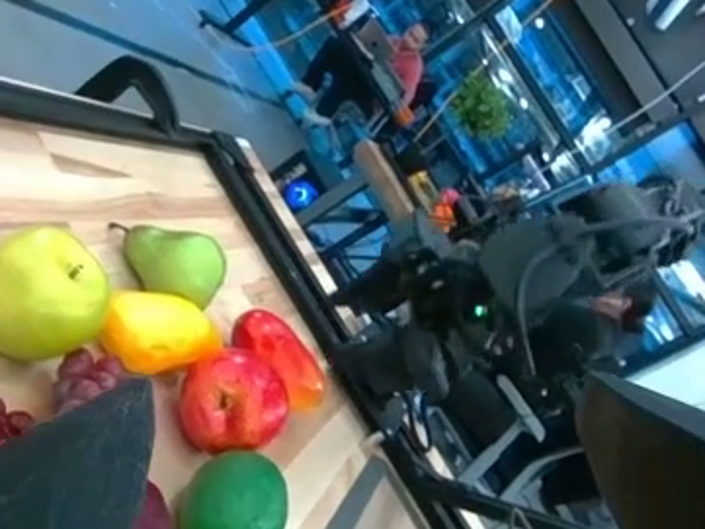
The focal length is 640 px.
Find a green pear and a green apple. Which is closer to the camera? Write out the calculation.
Green pear: pixel (174, 258), depth ~ 51.2 cm
Green apple: pixel (40, 291), depth ~ 35.0 cm
Compare the depths: 35.0 < 51.2
Closer to the camera: green apple
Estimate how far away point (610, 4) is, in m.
4.05
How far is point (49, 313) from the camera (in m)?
0.35
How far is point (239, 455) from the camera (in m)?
0.43
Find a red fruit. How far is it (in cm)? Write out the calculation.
Position in the image: (235, 403)
Edge pixels: (179, 406), (286, 392)
Apparent span = sqrt((286 - 179)**2 + (406 - 392)**2) = 108 px
True span ~ 7.9 cm
Distance = focal length * true span / apparent span = 640 * 7.9 / 108 = 46.8 cm
